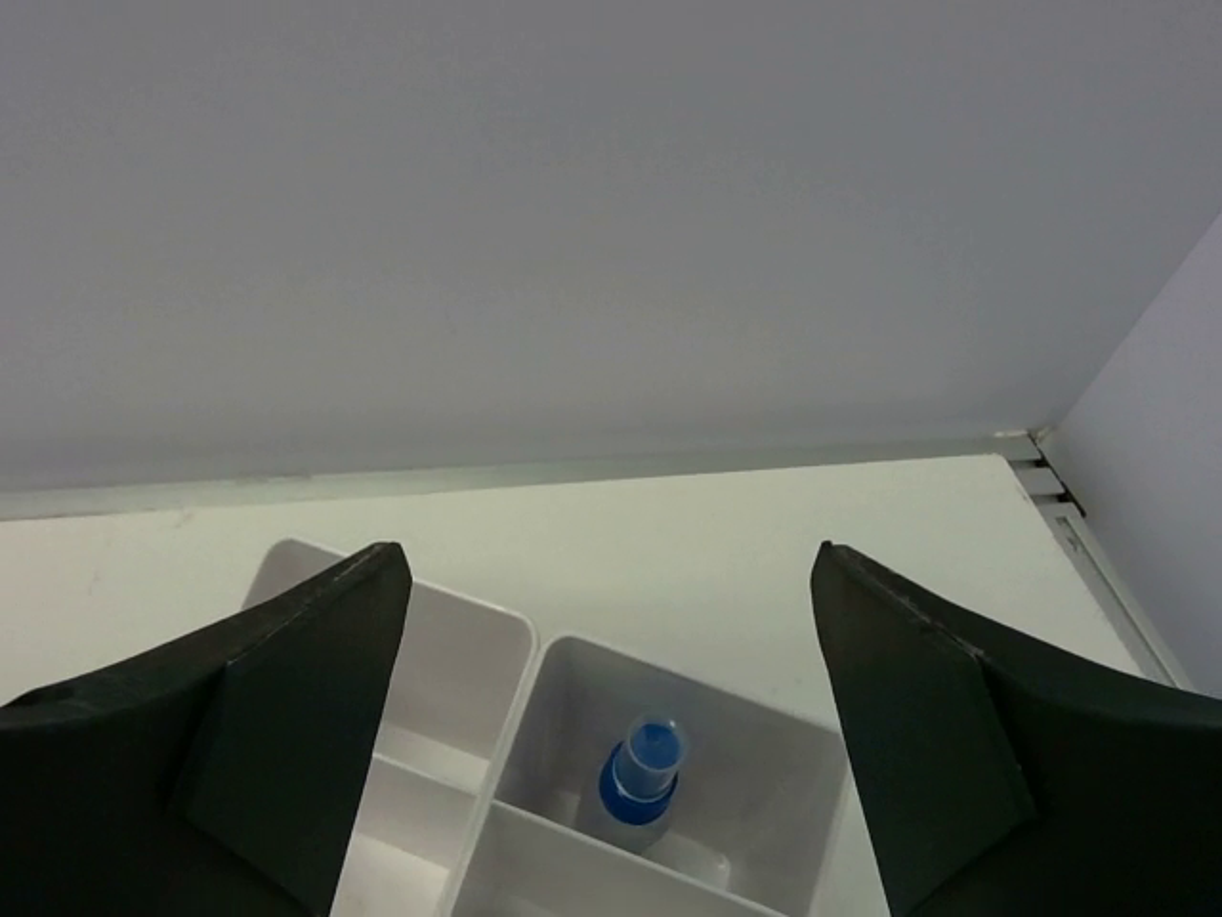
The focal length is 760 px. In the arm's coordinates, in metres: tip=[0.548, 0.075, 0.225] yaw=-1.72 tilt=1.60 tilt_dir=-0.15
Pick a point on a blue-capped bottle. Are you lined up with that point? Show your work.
Blue-capped bottle: pixel (644, 770)
Where the gripper would land, going straight down: (566, 861)
Gap right in the image ≈ 0.017 m
Gap up in the image ≈ -0.007 m, after correcting for the viewing angle (in raw pixels, the point is above the landing spot)
Image right, in the arm's axes = (cos(yaw), sin(yaw)) = (cos(-1.72), sin(-1.72)) = (-0.149, -0.989)
Image up, in the arm's axes = (-sin(yaw), cos(yaw)) = (0.989, -0.149)
Move = gap right * image right + gap up * image up = 0.017 * (-0.149, -0.989) + (-0.007) * (0.989, -0.149) = (-0.009, -0.016) m
New position = tip + move = (0.548, 0.075) + (-0.009, -0.016) = (0.539, 0.059) m
Distance to move = sqrt((-0.009)^2 + (-0.016)^2) = 0.018 m
Lined up (within 0.02 m)? 0.018 < 0.02, so yes
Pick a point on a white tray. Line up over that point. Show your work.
White tray: pixel (745, 784)
Where the gripper would land, going straight down: (566, 861)
Gap right in the image ≈ 0.055 m
Gap up in the image ≈ 0.002 m
Image right, in the arm's axes = (cos(yaw), sin(yaw)) = (cos(-1.72), sin(-1.72)) = (-0.149, -0.989)
Image up, in the arm's axes = (-sin(yaw), cos(yaw)) = (0.989, -0.149)
Move = gap right * image right + gap up * image up = 0.055 * (-0.149, -0.989) + 0.002 * (0.989, -0.149) = (-0.006, -0.055) m
New position = tip + move = (0.548, 0.075) + (-0.006, -0.055) = (0.542, 0.020) m
Distance to move = sqrt((-0.006)^2 + (-0.055)^2) = 0.055 m
Lined up to begin with (within 0.02 m)? 0.055 >= 0.02, so no
